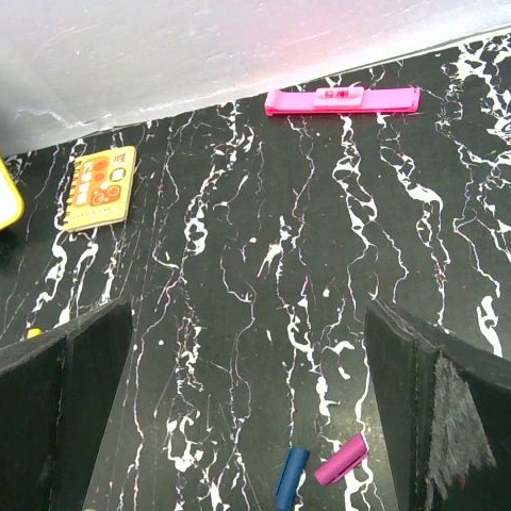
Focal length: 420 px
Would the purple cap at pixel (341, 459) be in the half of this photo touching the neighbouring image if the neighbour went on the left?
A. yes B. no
B

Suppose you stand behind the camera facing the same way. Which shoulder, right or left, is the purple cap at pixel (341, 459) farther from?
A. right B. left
B

